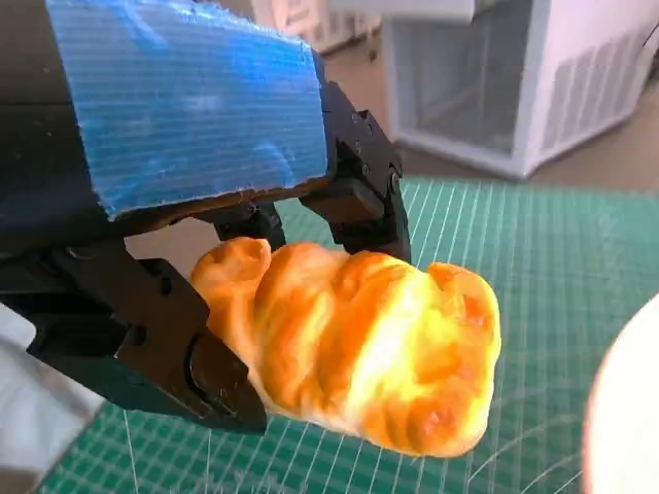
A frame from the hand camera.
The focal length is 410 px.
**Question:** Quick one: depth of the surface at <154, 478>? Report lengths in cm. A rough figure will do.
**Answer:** 20 centimetres

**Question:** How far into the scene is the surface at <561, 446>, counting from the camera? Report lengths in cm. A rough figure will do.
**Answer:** 18 centimetres

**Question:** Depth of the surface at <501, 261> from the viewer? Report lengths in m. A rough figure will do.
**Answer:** 0.27 metres

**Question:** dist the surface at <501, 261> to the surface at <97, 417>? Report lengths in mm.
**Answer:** 266 millimetres

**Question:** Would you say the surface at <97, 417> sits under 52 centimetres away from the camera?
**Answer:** yep

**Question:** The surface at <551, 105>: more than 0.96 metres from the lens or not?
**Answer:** yep

